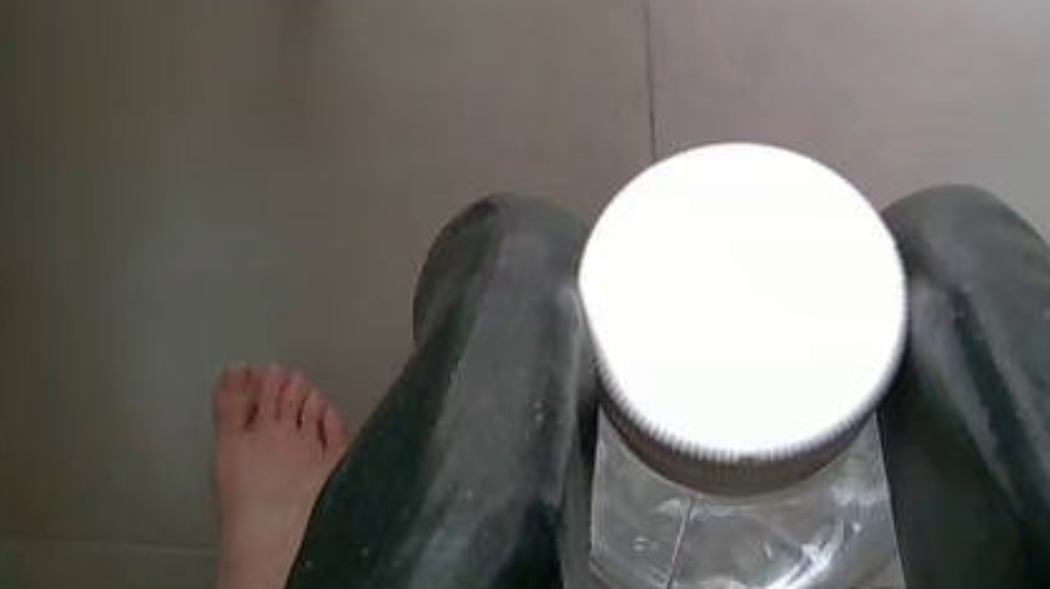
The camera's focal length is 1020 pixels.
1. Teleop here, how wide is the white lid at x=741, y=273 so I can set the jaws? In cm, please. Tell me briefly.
The white lid at x=741, y=273 has a width of 2.6 cm.
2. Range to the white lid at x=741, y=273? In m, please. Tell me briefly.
The white lid at x=741, y=273 has a depth from the camera of 0.085 m.
